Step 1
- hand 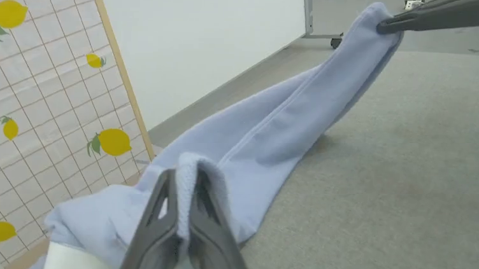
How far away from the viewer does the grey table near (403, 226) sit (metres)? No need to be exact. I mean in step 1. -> The range from the camera to the grey table near (403, 226) is 0.25 m.
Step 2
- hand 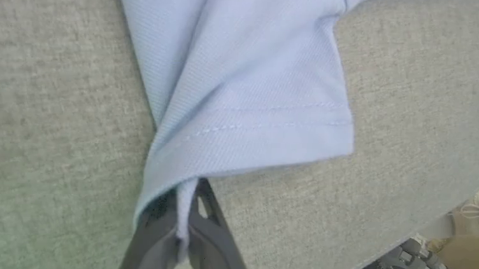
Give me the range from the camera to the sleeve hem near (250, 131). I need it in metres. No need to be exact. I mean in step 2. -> From the lens, the sleeve hem near (250, 131) is about 0.11 m away.
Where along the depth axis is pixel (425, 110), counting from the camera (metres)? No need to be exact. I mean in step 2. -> Pixel (425, 110) appears at a camera distance of 0.19 m.
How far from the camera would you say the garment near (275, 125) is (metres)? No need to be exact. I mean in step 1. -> The distance from the camera to the garment near (275, 125) is 0.31 m.
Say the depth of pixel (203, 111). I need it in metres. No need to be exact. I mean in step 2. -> Pixel (203, 111) sits 0.11 m from the camera.
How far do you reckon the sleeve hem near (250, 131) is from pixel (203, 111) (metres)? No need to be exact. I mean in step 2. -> Pixel (203, 111) lies at a distance from the sleeve hem near (250, 131) of about 0.02 m.
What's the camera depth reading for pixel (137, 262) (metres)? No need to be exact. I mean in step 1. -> The range from the camera to pixel (137, 262) is 0.07 m.
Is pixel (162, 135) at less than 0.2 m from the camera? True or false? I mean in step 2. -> true
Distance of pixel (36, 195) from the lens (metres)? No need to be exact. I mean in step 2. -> In camera coordinates, pixel (36, 195) has a depth of 0.08 m.
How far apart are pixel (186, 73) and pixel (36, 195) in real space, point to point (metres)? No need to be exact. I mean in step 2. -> Pixel (36, 195) lies at a distance from pixel (186, 73) of about 0.06 m.
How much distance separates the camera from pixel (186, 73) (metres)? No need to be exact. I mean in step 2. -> The range from the camera to pixel (186, 73) is 0.10 m.
